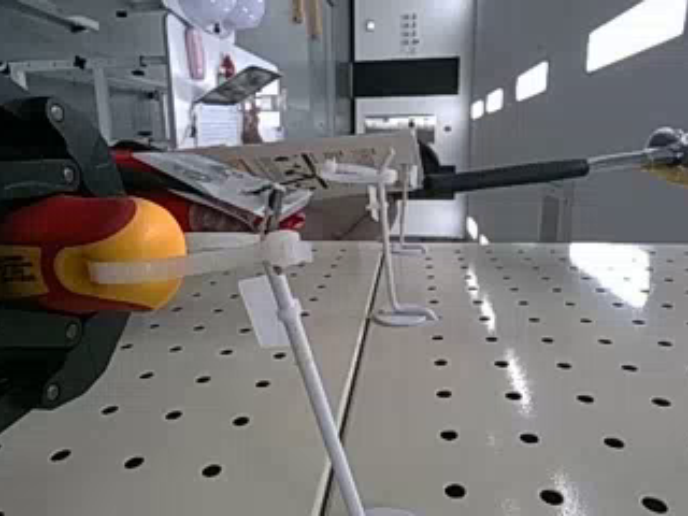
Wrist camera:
Operator: Range to the white hook at (310,377)? Give it in cm.
Robot: It's roughly 11.5cm from the lens.
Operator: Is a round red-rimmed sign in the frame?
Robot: No.
Operator: Let me know the depth of the point at (469,261). Give it in cm.
Robot: Its depth is about 40.8cm.
